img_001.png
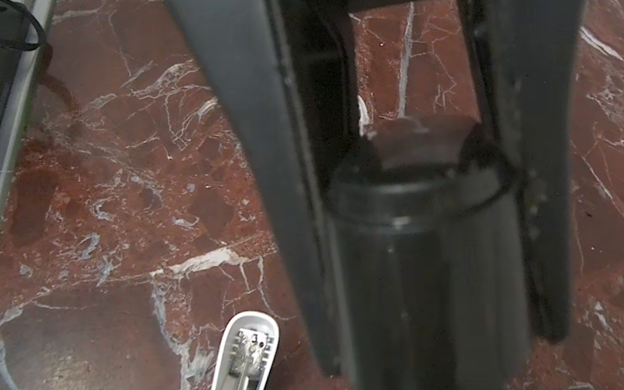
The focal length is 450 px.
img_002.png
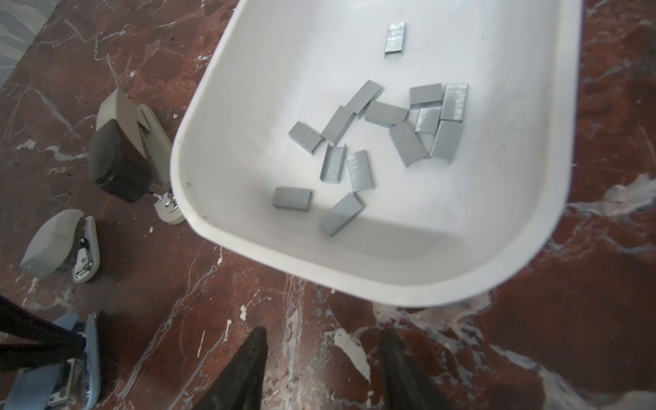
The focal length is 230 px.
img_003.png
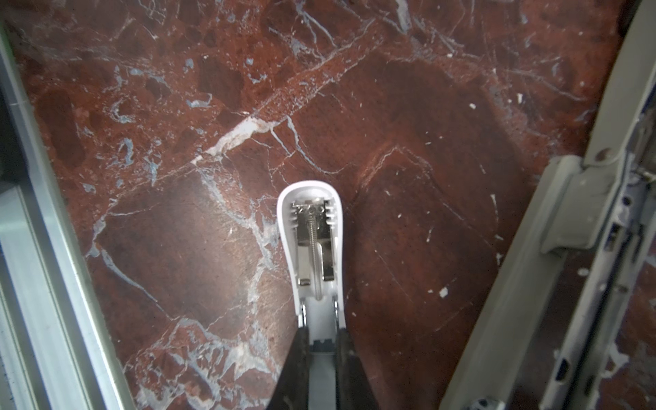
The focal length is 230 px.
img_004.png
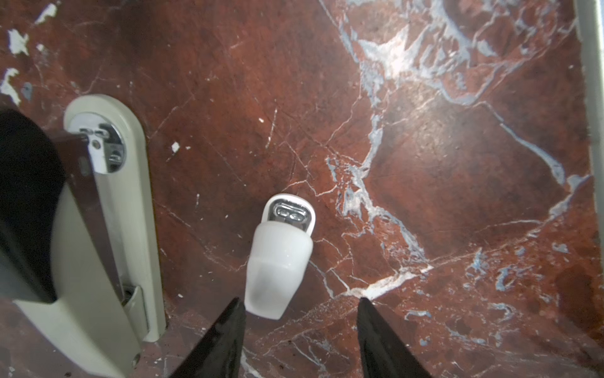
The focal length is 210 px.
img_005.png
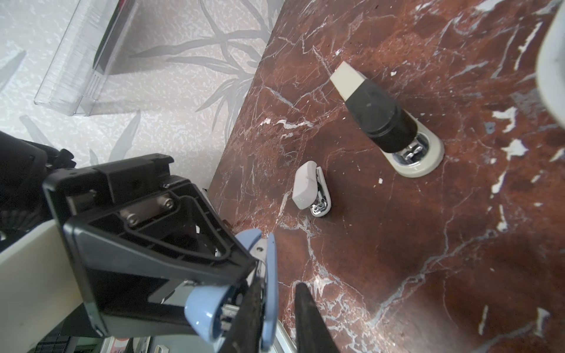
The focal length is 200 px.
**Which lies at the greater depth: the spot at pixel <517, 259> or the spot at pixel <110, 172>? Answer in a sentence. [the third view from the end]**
Seen from the camera, of the spot at pixel <517, 259> and the spot at pixel <110, 172> the further one is the spot at pixel <110, 172>.

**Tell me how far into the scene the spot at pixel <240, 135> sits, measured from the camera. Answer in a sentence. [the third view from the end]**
Judging by eye, the spot at pixel <240, 135> is 14 centimetres from the camera.

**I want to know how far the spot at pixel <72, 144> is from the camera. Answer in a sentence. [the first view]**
The camera sees the spot at pixel <72, 144> at a depth of 37 centimetres.

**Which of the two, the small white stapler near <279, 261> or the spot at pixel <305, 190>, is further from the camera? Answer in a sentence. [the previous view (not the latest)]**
Of the two, the small white stapler near <279, 261> and the spot at pixel <305, 190>, the farther is the spot at pixel <305, 190>.

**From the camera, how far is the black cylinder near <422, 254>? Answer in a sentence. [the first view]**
The range from the camera to the black cylinder near <422, 254> is 5 centimetres.

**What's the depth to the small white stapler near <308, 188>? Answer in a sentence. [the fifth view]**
Judging by eye, the small white stapler near <308, 188> is 21 centimetres from the camera.

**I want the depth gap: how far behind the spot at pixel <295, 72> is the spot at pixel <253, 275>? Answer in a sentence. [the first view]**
The spot at pixel <253, 275> sits deeper in the scene than the spot at pixel <295, 72>, by 25 centimetres.

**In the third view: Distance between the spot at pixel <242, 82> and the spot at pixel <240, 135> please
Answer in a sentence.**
The actual distance between the spot at pixel <242, 82> and the spot at pixel <240, 135> is close to 3 centimetres.

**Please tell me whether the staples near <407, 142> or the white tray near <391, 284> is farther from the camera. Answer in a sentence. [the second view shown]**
In terms of distance to the camera, between the staples near <407, 142> and the white tray near <391, 284> the larger belongs to the staples.

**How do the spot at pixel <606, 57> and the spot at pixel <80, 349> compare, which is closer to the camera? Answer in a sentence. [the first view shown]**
Between the spot at pixel <606, 57> and the spot at pixel <80, 349>, the one more in the foreground is the spot at pixel <80, 349>.

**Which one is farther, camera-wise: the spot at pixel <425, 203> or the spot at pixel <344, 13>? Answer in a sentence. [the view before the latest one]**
Between the spot at pixel <425, 203> and the spot at pixel <344, 13>, the greater distance from the camera belongs to the spot at pixel <425, 203>.

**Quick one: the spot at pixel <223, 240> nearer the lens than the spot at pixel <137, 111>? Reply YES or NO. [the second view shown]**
YES

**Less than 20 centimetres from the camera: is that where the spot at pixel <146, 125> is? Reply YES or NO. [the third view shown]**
YES

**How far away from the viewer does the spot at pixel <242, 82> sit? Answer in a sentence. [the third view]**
The range from the camera to the spot at pixel <242, 82> is 14 centimetres.

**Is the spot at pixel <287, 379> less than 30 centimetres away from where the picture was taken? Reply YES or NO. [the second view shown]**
YES

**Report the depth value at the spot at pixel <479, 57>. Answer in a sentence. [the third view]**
Seen from the camera, the spot at pixel <479, 57> lies at a depth of 13 centimetres.

